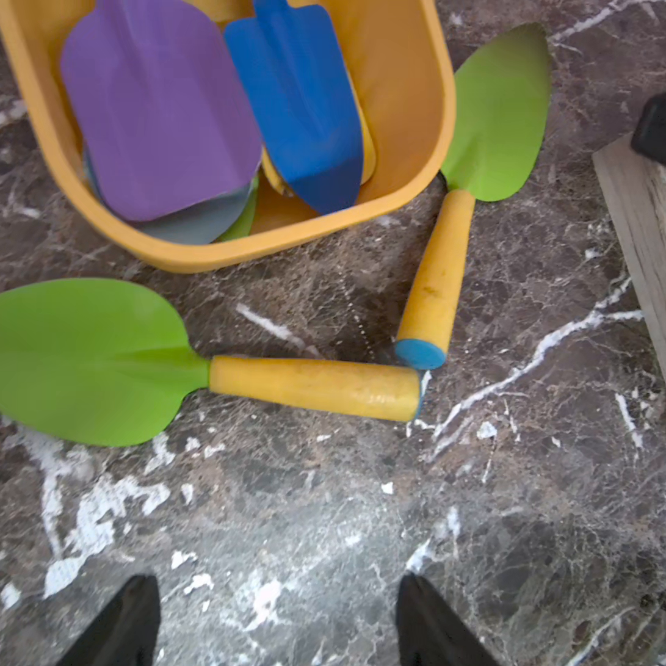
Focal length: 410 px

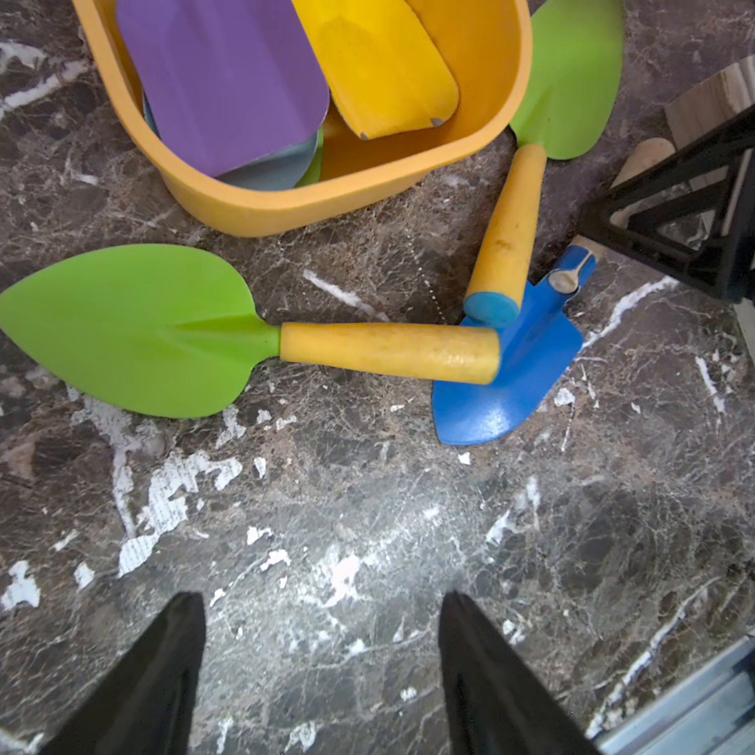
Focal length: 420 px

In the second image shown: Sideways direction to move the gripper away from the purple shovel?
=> Right.
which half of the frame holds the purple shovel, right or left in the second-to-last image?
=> Left.
